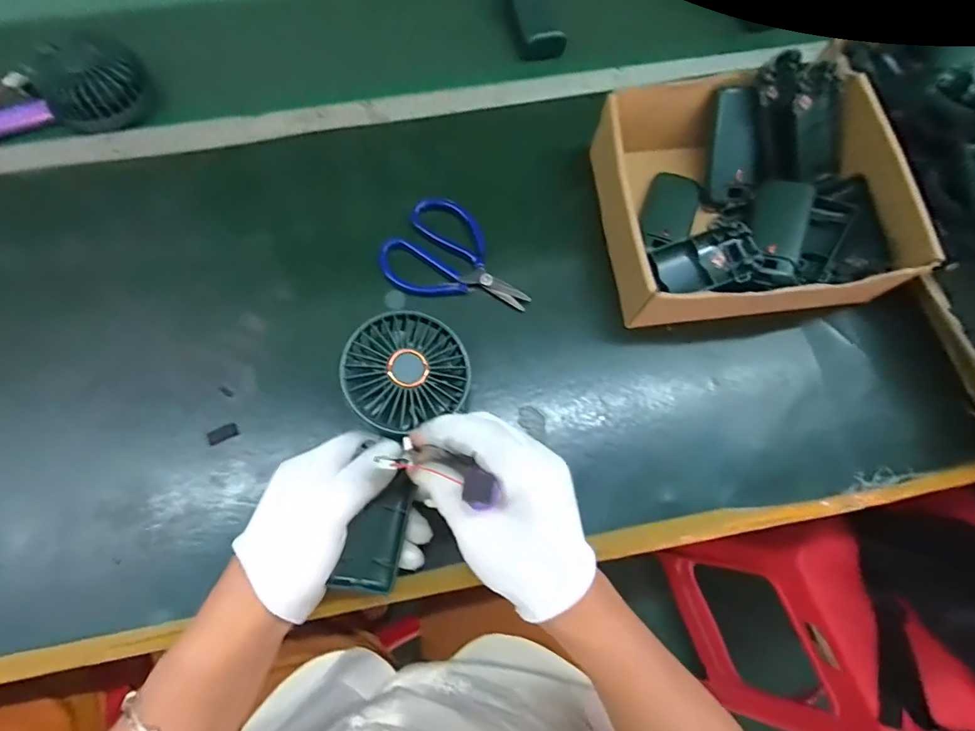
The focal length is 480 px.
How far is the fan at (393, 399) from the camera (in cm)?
32.7
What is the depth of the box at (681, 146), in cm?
39.4
